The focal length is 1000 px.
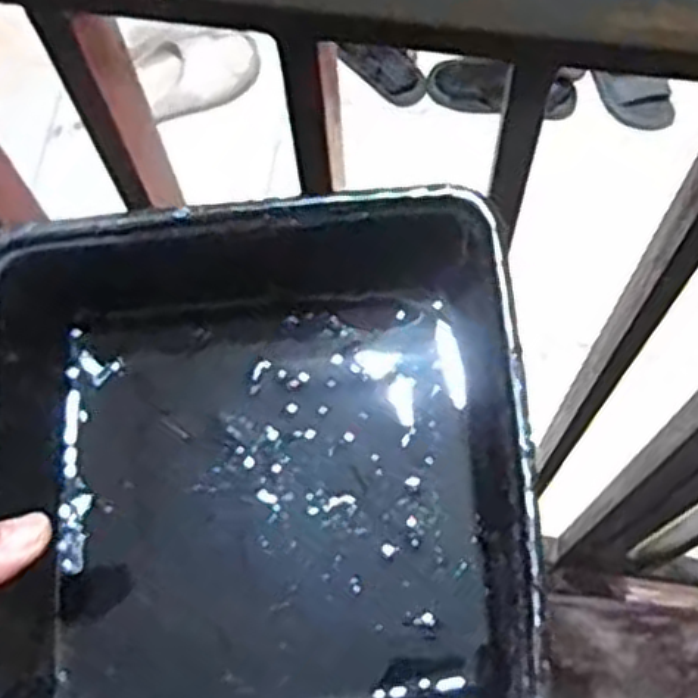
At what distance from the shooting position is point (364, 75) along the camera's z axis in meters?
1.792

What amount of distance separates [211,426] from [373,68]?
1464mm

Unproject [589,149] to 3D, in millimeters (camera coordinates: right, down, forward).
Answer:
(448, -370, 1833)

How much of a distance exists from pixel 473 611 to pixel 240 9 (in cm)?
24.8

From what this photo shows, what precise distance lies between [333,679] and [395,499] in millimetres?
73

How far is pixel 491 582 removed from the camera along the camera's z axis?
0.384 meters

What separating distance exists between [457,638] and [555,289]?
1.604 m

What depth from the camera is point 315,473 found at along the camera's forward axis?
0.409 meters

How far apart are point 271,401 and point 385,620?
0.331 feet

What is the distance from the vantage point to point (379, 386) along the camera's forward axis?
0.415 metres

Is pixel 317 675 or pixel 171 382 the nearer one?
pixel 317 675

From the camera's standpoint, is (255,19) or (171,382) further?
(171,382)

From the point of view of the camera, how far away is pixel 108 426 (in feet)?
1.409

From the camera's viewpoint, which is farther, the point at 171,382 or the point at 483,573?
the point at 171,382

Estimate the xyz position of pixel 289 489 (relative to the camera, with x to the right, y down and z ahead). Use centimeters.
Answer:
(-2.4, 5.7, 40.8)

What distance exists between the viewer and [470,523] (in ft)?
1.294

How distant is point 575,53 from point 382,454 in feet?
0.569

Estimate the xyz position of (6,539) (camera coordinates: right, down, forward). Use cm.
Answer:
(-11.4, 6.4, 34.2)

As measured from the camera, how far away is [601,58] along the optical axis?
14.71 inches

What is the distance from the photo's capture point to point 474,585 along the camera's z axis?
0.387 metres

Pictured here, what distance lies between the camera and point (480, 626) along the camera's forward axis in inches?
14.98
